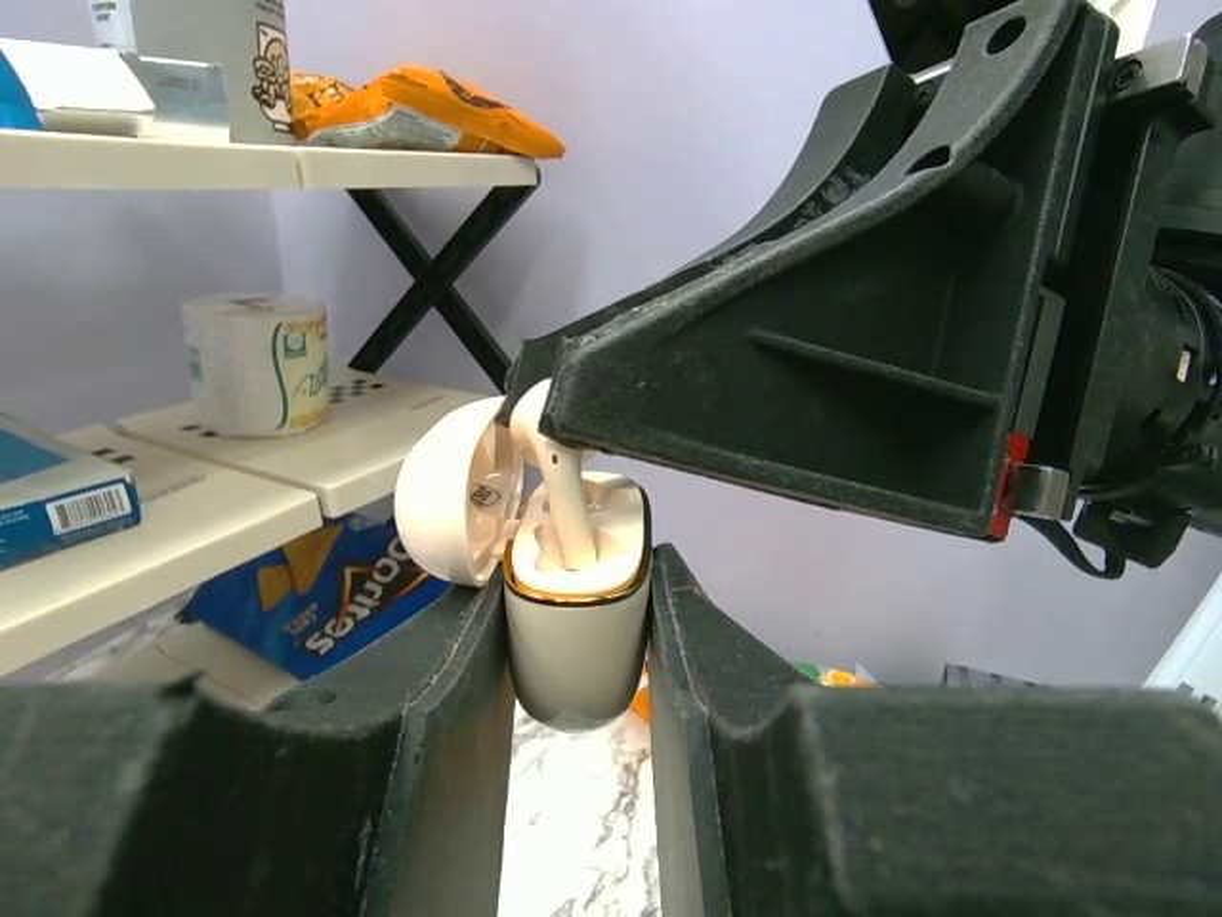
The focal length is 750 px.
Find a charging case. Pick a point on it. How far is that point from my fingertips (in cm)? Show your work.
Where the fingertips would meet: pixel (584, 562), depth ≈ 14.9 cm
Charging case: pixel (464, 520), depth ≈ 10.9 cm
Ahead = object depth − fingertip depth = 10.9 − 14.9 = -4.0 cm
Right of the fingertips ≈ -1.6 cm
Down from the fingertips ≈ -1.1 cm
Total distance = √(ahead² + right² + down²) = √((-4.0)² + (-1.6)² + (-1.1)²) = 4.4 cm
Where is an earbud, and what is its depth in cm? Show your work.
Location: (558, 459)
Edges: (526, 394), (592, 563)
Size in the image = √((592 − 526)² + (563 − 394)²) = 181 px
Actual size ≈ 2.9 cm
Depth = focal length × actual size ÷ size in the image = 750 × 2.9 ÷ 181 = 12.0 cm
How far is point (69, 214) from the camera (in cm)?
60.5
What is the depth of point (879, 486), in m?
0.135
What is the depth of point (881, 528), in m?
0.679
